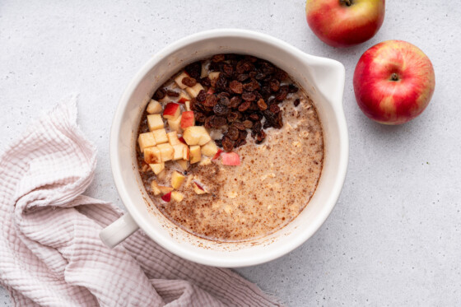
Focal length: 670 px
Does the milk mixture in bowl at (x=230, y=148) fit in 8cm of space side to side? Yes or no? No.
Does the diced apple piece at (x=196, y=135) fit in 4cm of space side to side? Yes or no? Yes.
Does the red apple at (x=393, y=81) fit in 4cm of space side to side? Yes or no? No.
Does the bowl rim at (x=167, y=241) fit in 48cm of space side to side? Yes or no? Yes.
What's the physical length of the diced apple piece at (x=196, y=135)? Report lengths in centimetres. 2.4cm.
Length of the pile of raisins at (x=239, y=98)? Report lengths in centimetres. 12.5cm.
